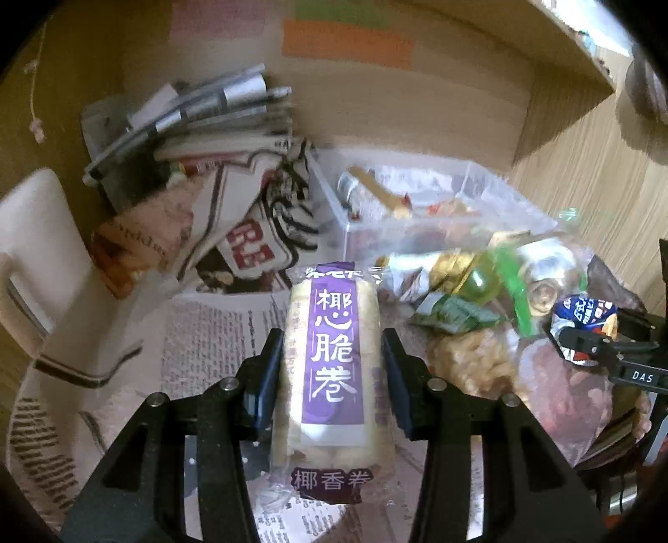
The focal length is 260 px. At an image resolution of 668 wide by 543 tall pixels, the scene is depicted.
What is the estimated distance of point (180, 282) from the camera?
19.4cm

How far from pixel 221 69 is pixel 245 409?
40.6cm

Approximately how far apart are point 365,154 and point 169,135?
30.4 cm

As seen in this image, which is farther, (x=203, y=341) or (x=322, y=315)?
(x=203, y=341)

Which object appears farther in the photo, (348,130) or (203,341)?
(348,130)

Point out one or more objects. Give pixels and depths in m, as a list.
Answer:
- purple-labelled packet (332, 368): 0.092 m
- newspaper (217, 343): 0.156 m

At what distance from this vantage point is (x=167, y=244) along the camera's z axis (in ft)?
0.77

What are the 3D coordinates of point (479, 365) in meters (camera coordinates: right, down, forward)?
(0.086, 0.056, 0.126)

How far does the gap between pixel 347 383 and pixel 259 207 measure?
9.68 inches

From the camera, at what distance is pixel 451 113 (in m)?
0.37

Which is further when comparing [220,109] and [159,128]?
[220,109]

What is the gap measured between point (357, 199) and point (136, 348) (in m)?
0.23

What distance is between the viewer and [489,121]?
1.268 feet

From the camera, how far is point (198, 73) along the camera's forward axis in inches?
9.89

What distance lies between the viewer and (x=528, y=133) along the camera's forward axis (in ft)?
1.25

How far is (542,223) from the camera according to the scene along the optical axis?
0.717ft

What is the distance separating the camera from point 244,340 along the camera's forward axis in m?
0.16

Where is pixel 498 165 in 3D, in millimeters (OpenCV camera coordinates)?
(375, -237, 460)
